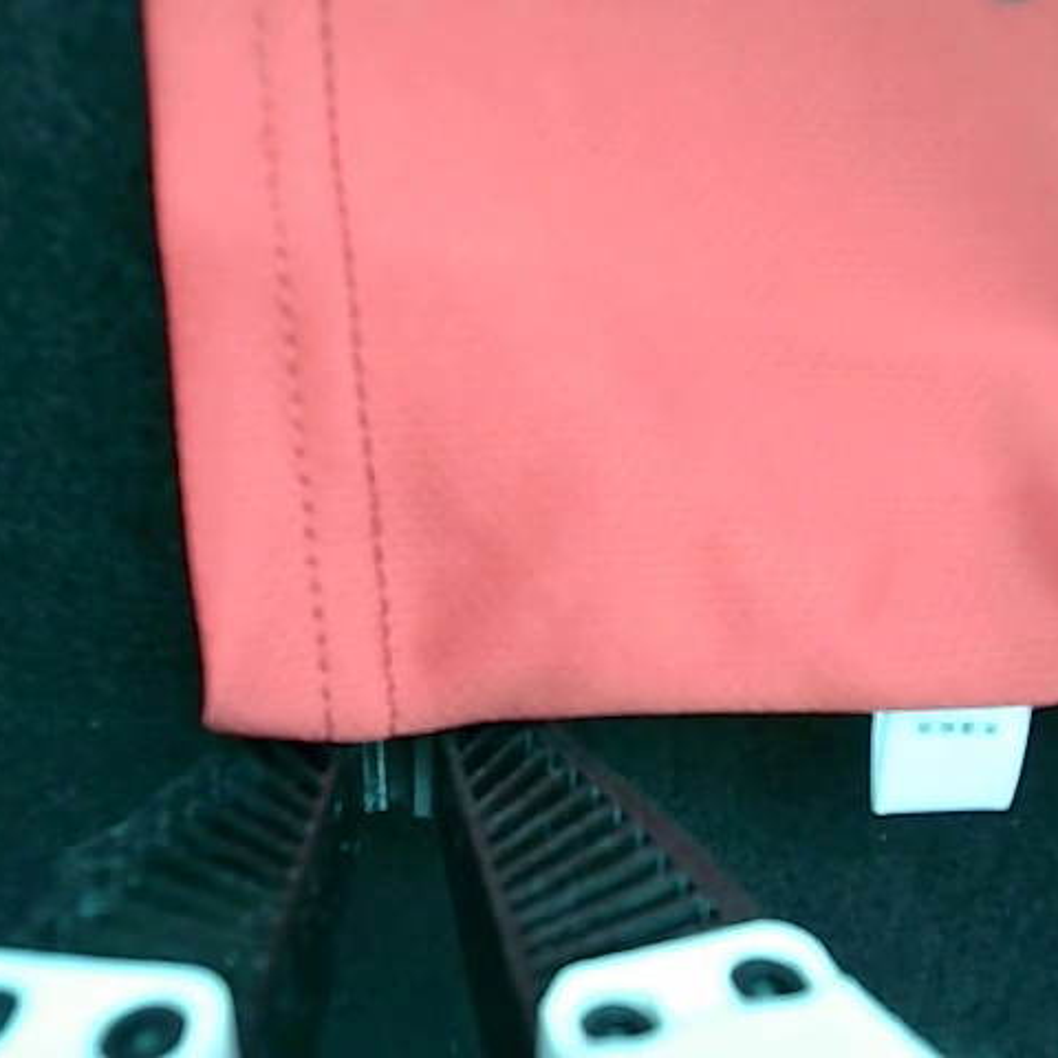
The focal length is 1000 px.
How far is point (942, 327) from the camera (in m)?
0.11
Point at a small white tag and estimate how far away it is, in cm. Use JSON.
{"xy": [951, 757], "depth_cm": 11.5}
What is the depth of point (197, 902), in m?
0.08
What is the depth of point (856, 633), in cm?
10.9
